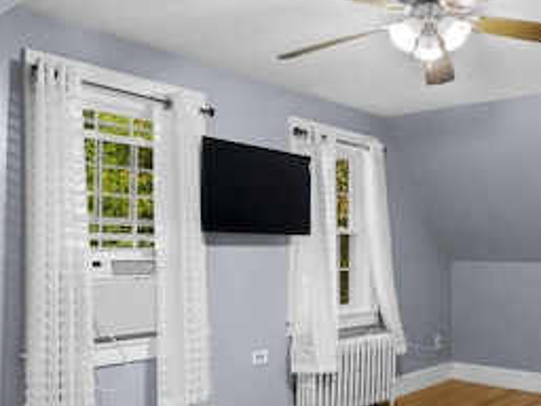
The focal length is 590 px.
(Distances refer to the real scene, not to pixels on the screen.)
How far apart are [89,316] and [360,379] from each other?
7.69 feet

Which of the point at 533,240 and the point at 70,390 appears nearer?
the point at 70,390

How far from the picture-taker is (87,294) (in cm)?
338

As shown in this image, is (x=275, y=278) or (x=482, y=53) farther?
(x=275, y=278)

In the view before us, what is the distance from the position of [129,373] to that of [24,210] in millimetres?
1106

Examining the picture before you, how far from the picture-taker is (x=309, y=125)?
15.5 feet

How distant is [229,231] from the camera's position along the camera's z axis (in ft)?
13.5

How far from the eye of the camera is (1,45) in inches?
133

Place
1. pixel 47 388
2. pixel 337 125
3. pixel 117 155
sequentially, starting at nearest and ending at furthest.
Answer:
pixel 47 388 < pixel 117 155 < pixel 337 125

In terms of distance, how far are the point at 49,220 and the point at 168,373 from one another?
3.71ft

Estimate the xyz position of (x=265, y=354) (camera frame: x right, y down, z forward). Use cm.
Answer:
(-2, 112, 438)

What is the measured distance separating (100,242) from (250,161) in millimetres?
1127

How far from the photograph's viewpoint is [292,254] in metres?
4.56

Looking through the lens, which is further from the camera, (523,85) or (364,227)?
(364,227)

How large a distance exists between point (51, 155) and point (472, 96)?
3.01 m

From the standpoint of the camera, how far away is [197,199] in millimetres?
3960

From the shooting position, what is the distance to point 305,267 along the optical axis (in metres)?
4.56

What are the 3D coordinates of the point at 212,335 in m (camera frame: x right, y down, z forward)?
(-0.37, 0.90, 4.08)

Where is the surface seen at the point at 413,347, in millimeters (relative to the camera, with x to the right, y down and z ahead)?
(1436, 1449, 5680)

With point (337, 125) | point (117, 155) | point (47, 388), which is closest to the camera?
point (47, 388)

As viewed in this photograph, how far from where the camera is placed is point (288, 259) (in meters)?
4.57

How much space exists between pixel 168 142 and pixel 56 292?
115 cm

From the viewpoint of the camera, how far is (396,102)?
4.88 m
